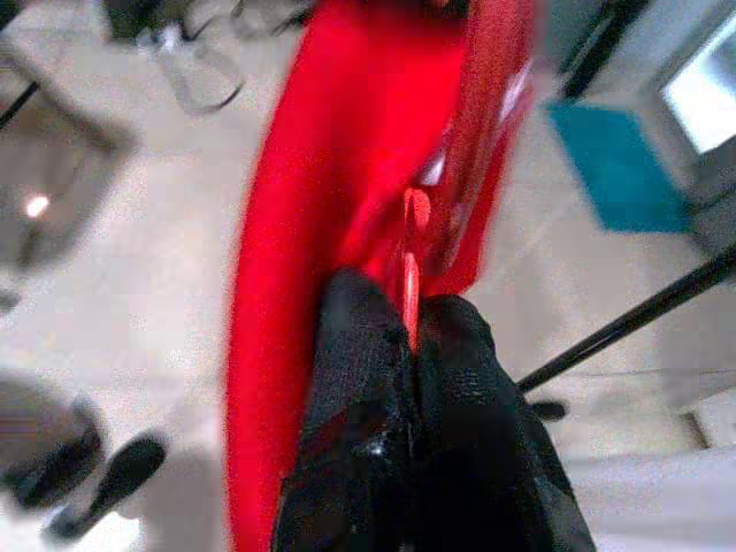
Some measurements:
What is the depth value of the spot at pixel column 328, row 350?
Somewhere near 71 millimetres.
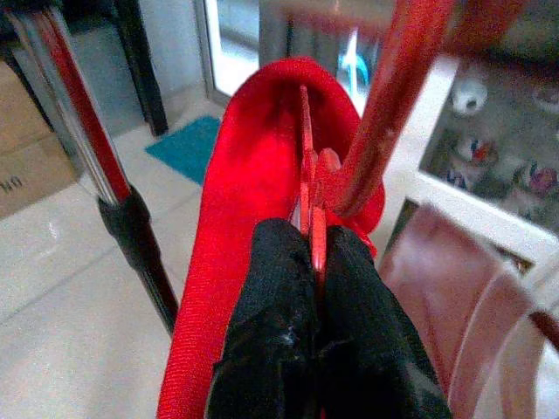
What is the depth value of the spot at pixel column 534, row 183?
Somewhere near 586 millimetres.
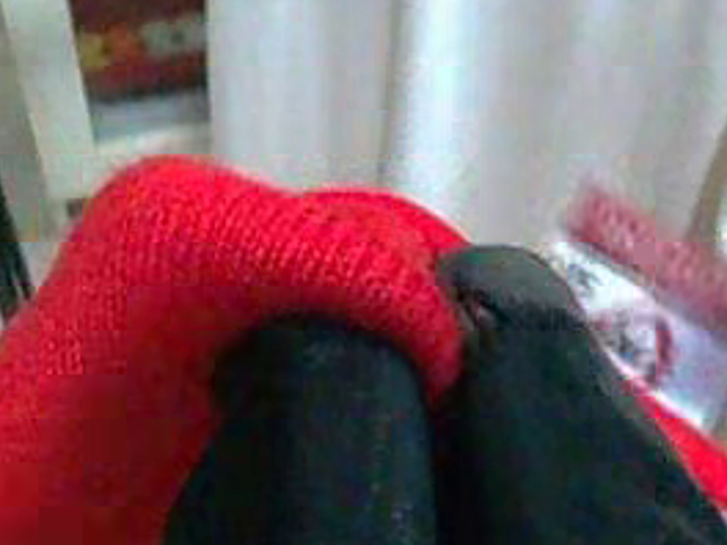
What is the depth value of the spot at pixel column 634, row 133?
Somewhere near 581 millimetres.
